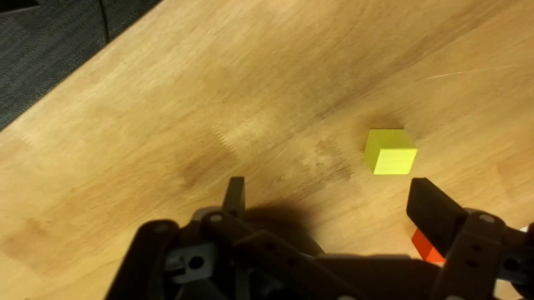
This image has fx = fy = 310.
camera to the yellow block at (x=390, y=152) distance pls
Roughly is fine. 27 cm
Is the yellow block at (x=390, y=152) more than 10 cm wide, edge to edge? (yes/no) No
